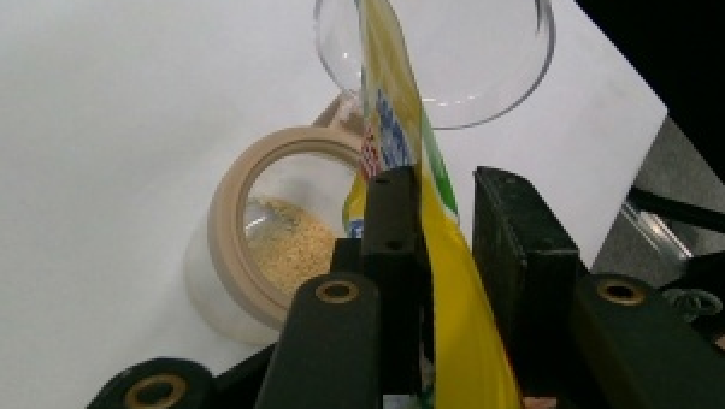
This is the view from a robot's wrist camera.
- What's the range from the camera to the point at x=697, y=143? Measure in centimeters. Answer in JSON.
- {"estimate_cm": 123.4}
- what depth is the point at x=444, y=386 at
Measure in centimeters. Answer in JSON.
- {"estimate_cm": 7.3}
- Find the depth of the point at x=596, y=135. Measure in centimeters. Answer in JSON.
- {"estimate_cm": 41.0}
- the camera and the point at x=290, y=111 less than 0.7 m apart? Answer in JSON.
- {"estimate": true}
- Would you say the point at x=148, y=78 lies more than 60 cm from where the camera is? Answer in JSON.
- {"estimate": false}
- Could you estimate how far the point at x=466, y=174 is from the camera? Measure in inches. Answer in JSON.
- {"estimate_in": 13.7}
